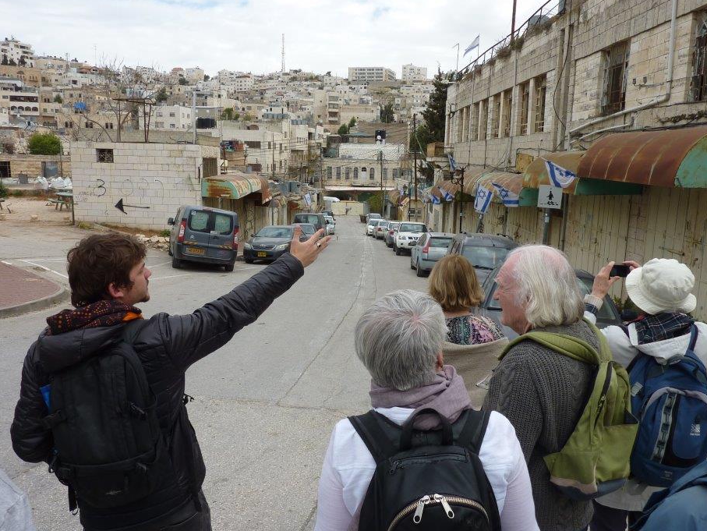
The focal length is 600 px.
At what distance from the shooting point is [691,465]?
2839 mm

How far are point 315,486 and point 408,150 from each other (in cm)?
7598

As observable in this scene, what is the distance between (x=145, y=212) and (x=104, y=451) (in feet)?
86.1

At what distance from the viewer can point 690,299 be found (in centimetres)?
318

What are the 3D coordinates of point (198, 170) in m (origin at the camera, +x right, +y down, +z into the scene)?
(-6.94, -4.26, 26.98)

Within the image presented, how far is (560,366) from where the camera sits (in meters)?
2.35

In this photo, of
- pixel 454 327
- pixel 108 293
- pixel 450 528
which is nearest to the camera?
pixel 450 528

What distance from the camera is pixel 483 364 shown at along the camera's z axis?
3332 millimetres

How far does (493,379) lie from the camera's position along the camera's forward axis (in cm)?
244

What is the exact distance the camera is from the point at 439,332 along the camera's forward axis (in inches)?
81.9

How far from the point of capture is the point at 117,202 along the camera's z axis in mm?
26512

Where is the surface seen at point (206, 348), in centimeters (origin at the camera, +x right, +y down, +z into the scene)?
(-60, 34, 246)

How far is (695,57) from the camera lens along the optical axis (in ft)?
37.4

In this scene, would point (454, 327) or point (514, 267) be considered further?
point (454, 327)

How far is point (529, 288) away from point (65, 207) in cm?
3416

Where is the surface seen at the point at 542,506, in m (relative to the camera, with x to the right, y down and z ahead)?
(0.78, 1.00, 2.47)

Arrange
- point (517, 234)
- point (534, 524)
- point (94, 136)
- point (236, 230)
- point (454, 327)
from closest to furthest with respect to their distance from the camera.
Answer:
point (534, 524) → point (454, 327) → point (236, 230) → point (517, 234) → point (94, 136)

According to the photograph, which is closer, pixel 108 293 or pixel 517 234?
pixel 108 293

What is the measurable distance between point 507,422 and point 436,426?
0.98 feet

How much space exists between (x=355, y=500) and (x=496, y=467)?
1.46 feet

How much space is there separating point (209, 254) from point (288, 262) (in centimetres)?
1600

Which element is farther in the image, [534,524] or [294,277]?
[294,277]

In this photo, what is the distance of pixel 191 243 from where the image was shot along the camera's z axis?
1808cm
